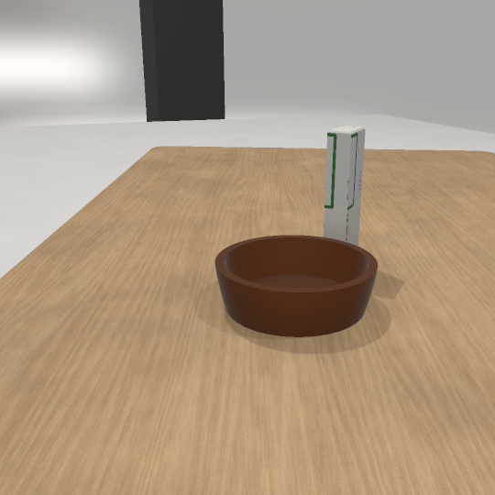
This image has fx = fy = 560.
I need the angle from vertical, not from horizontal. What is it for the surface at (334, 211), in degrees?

0°.

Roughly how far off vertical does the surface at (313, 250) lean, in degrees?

9°.

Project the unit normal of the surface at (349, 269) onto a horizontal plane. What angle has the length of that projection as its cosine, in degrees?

11°.

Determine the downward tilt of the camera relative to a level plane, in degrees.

19°.

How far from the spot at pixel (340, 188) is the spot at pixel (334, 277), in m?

0.04 m.

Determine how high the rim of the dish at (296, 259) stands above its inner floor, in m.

0.02 m.

